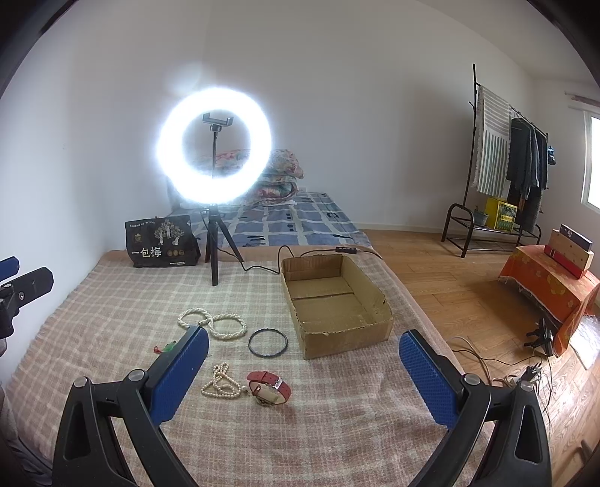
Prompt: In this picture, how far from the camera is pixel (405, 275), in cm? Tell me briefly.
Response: The depth of pixel (405, 275) is 128.6 cm.

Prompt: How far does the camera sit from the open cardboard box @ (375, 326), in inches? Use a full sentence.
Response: In this image, the depth of the open cardboard box @ (375, 326) is roughly 13.8 in.

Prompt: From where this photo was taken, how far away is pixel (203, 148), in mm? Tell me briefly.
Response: Pixel (203, 148) has a depth from the camera of 1492 mm.

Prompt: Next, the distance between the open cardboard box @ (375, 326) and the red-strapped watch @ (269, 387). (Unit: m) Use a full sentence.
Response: The vector from the open cardboard box @ (375, 326) to the red-strapped watch @ (269, 387) has a length of 0.191 m.

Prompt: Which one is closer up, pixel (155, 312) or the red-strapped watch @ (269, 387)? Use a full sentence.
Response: Looking at pixel (155, 312) and the red-strapped watch @ (269, 387), what sits nearer the lens is the red-strapped watch @ (269, 387).

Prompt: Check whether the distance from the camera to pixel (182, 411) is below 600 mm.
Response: yes

